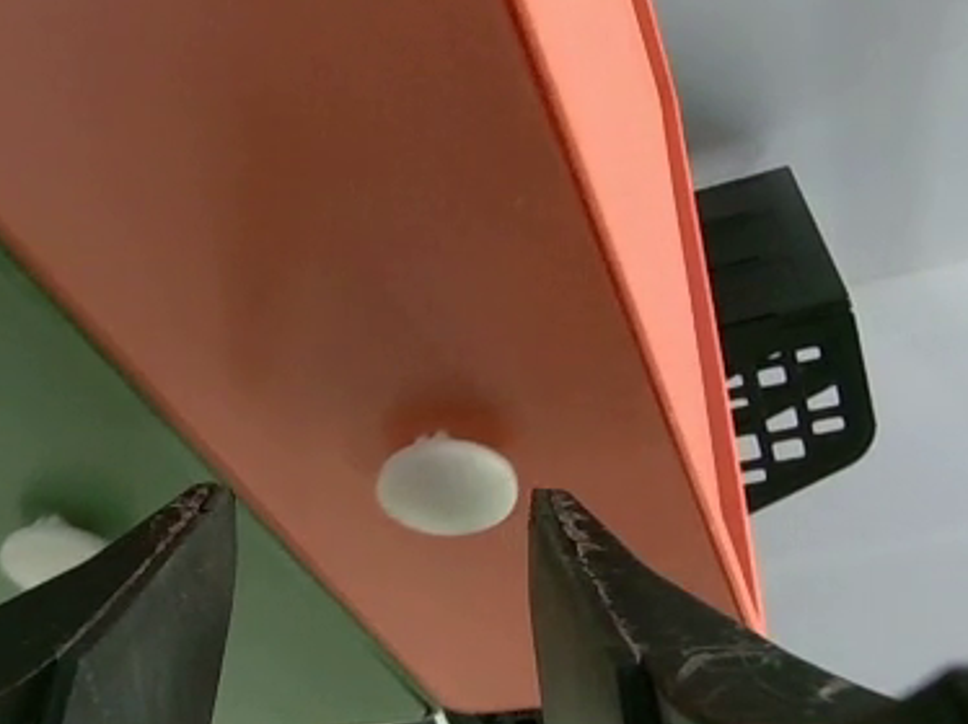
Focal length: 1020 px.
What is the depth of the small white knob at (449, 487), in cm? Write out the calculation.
Real span ≈ 2.1 cm
Endpoints: (382, 471), (513, 504)
Apparent span = √((513 - 382)² + (504 - 471)²) = 135 px
Depth = focal length · real span / apparent span = 1020 · 2.1 / 135 = 15.9 cm
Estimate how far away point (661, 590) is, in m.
0.101
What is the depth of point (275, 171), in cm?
11.5
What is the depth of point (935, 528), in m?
0.896
